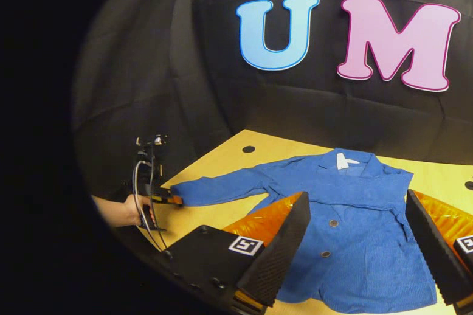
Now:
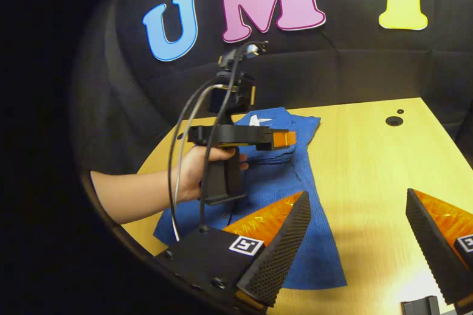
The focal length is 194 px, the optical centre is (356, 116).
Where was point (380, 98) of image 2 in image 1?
[458, 162]
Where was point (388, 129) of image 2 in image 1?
[466, 192]
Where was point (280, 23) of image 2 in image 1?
[405, 77]
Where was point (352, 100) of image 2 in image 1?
[437, 160]
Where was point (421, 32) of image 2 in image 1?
out of view
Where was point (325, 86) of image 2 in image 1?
[420, 144]
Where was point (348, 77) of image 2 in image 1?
[444, 141]
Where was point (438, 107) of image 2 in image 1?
out of view
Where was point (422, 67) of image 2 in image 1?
out of view
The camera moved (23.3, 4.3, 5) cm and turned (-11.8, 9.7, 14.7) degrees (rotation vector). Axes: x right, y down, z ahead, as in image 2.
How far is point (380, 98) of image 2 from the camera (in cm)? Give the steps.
In image 1: (458, 162)
Lens distortion: too large to triangulate
Estimated depth ~ 73.2 cm
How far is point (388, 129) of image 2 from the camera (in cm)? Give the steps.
In image 1: (466, 192)
Lens distortion: too large to triangulate
Estimated depth ~ 56.6 cm
